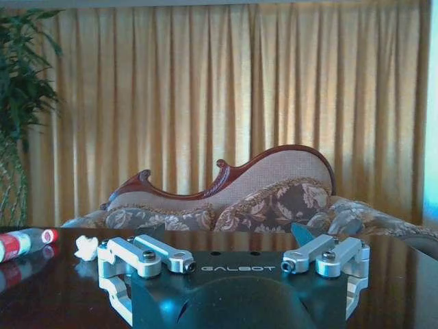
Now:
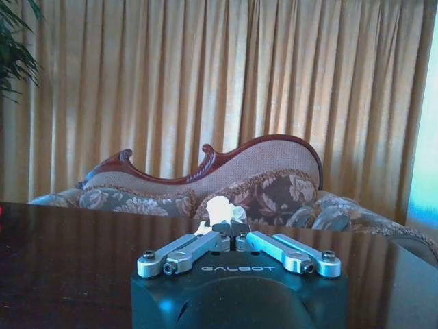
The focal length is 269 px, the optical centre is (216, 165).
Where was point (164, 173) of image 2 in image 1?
[181, 189]
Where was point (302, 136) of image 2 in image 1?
[312, 144]
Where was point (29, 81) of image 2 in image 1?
[51, 113]
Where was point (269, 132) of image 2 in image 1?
[279, 143]
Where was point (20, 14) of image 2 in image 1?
[41, 52]
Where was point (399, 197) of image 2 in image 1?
[414, 197]
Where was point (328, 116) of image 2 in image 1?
[335, 122]
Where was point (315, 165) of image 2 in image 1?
[327, 172]
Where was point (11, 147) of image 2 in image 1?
[38, 175]
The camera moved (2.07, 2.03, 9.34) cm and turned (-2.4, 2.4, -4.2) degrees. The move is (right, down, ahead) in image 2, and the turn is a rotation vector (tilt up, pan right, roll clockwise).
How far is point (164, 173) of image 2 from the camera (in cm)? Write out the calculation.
In image 1: (181, 189)
Lens distortion: small
Without the rotation = (181, 189) rotated by (2.4, -2.4, 4.2) degrees = (168, 175)
Parallax in x = 168 - 164 = 4 px, too small to triangulate
Estimated depth ~ 242.0 cm
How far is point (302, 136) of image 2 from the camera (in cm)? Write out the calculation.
In image 1: (312, 144)
Lens distortion: small
Without the rotation = (312, 144) rotated by (2.4, -2.4, 4.2) degrees = (301, 140)
Parallax in y = 140 - 136 = 4 px, too small to triangulate
Estimated depth ~ 236.8 cm
